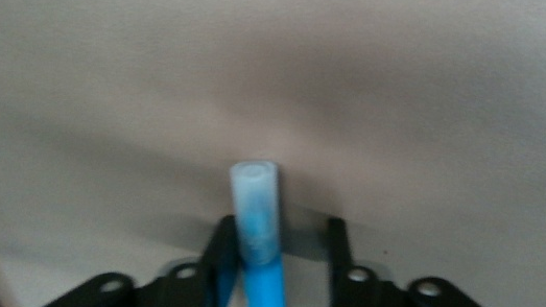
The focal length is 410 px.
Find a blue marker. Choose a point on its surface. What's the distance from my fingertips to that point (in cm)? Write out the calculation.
Where the fingertips would meet: at (283, 243), depth ~ 16.4 cm
Blue marker: at (253, 178), depth ~ 13.4 cm
Forward = object depth - fingertip depth = 13.4 - 16.4 = -3.0 cm
Right of the fingertips ~ -0.8 cm
Down from the fingertips ~ -3.3 cm
Distance = sqrt(forward**2 + right**2 + down**2) = sqrt((-3.0)**2 + (-0.8)**2 + (-3.3)**2) = 4.5 cm
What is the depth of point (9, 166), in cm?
15.0
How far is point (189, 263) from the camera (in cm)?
12.3
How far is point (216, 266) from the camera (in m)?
0.127
